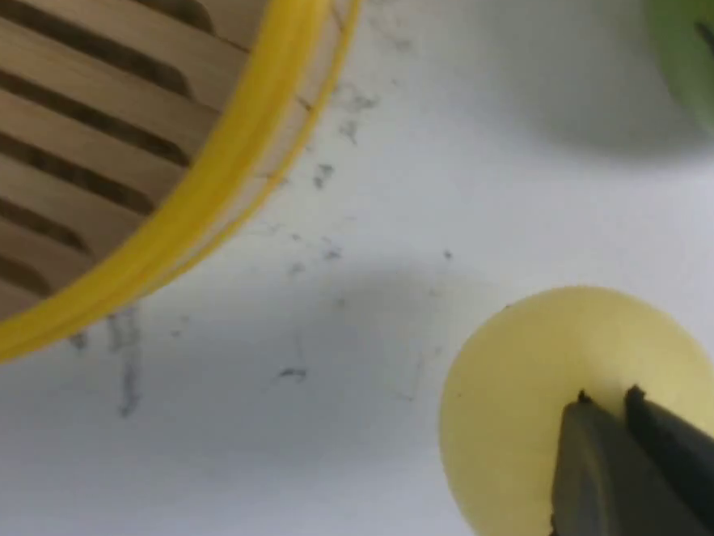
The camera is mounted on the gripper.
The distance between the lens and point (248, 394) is 20 cm.
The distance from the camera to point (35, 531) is 21 cm.
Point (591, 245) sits 19 cm from the camera.
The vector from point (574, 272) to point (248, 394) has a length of 9 cm.
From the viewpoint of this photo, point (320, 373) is 19 cm away.
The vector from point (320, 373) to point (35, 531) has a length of 10 cm.
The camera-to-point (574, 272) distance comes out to 19 cm.
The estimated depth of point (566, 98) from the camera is 18 cm.
